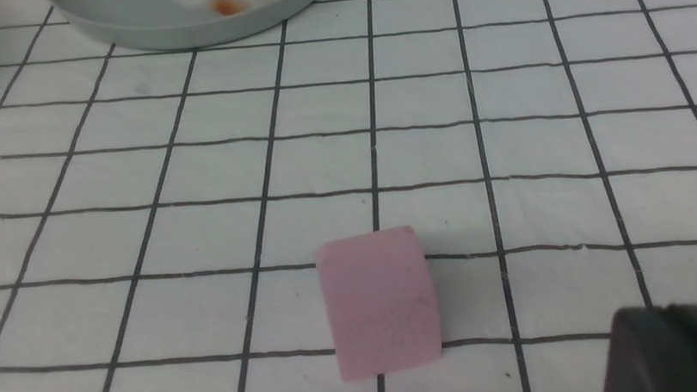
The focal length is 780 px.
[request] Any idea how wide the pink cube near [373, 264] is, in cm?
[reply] About 3.5cm
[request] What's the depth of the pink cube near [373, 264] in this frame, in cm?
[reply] About 25.9cm
